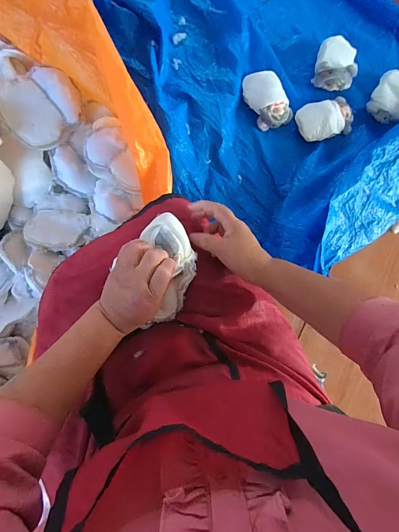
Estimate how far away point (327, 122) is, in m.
0.86
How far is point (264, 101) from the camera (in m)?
0.85
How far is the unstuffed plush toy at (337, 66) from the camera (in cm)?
88.9
